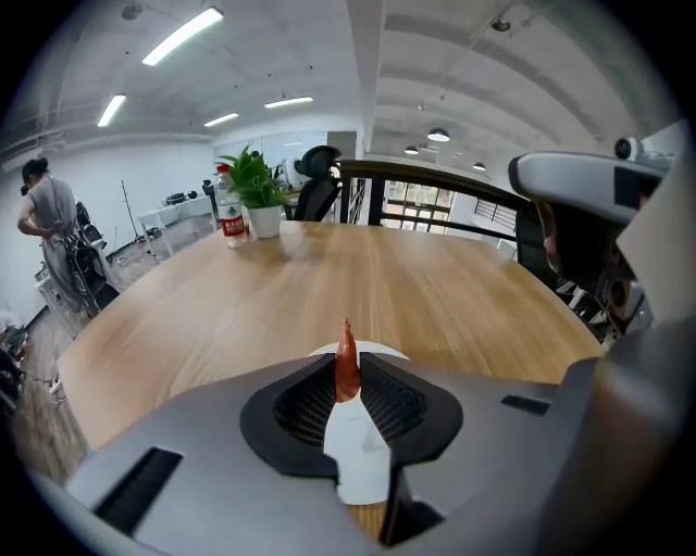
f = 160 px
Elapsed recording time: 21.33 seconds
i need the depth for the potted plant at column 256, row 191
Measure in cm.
The potted plant at column 256, row 191 is at a depth of 38.8 cm.

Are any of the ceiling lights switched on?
Yes, several are lit.

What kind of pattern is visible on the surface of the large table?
The table surface shows a wood-grain pattern.

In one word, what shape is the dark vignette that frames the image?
Circular

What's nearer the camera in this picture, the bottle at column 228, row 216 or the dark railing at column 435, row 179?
Of the two, the bottle at column 228, row 216 and the dark railing at column 435, row 179, the one nearest the camera is the bottle.

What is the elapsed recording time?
The elapsed recording time is 21.33 seconds.

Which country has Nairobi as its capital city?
Nairobi is the capital city of Kenya.

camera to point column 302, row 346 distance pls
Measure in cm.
The distance between the lens and point column 302, row 346 is 18.9 cm.

